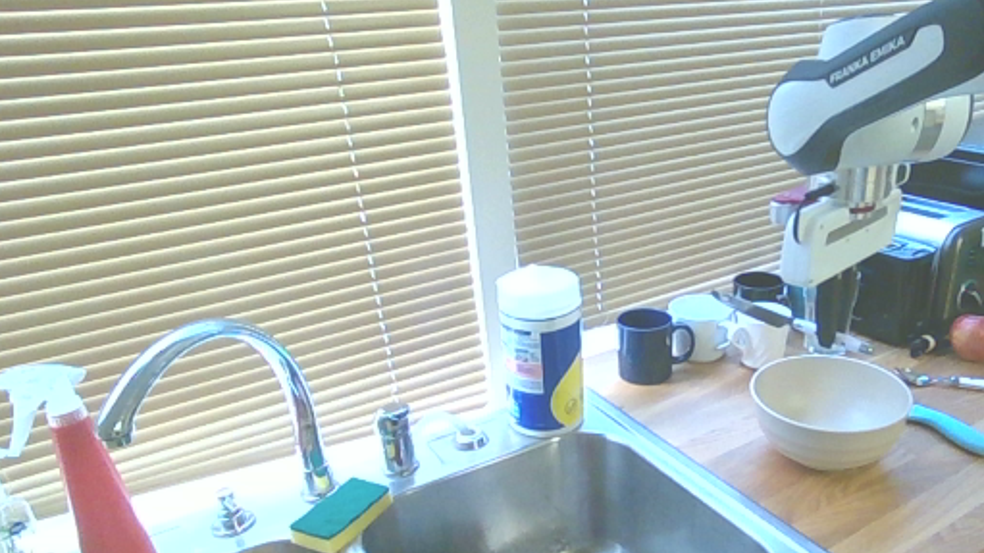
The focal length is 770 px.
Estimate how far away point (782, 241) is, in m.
0.771
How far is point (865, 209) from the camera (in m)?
0.789
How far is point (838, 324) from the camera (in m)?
0.858
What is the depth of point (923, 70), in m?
0.521
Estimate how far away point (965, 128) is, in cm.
66.1
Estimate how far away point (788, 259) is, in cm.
77.0
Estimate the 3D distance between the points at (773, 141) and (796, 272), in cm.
14.8
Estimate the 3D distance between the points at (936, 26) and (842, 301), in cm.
39.4
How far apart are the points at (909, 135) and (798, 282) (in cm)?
17.7
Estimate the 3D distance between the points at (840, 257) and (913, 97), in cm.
28.0
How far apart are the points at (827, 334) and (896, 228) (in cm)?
14.7
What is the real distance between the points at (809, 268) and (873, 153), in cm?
14.1
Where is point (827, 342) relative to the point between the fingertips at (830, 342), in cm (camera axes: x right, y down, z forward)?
-0.8, 0.0, -1.0
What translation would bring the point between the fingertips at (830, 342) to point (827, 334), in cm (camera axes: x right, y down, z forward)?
-1.0, -0.9, -1.5
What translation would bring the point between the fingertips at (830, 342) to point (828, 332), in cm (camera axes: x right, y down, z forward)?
-0.9, -1.1, -1.9
